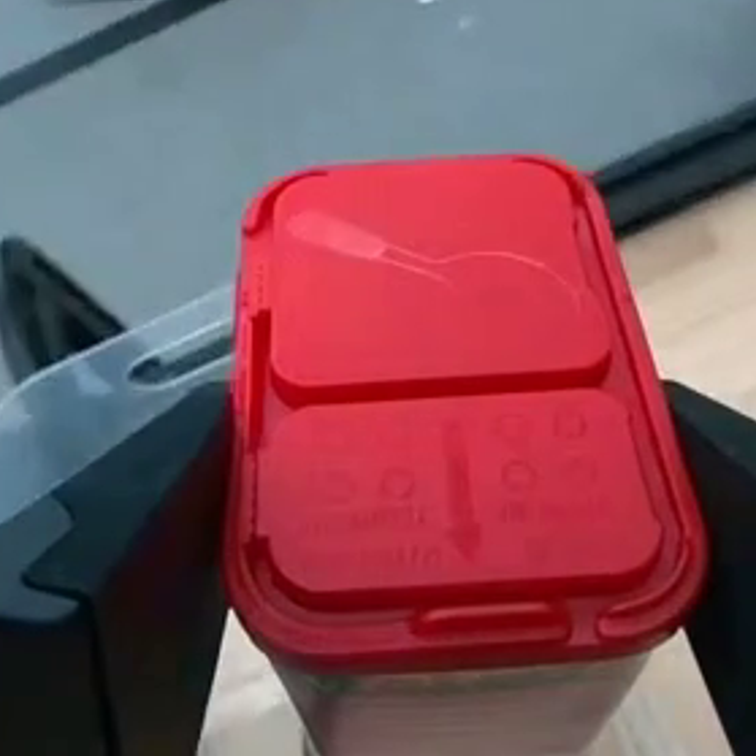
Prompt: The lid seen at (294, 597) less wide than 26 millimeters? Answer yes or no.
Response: no

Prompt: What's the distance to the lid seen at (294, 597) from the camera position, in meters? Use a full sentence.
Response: The distance from the camera to the lid seen at (294, 597) is 0.079 meters.

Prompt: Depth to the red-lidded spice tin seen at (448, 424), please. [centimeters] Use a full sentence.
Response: In this image, the depth of the red-lidded spice tin seen at (448, 424) is roughly 8.8 centimeters.

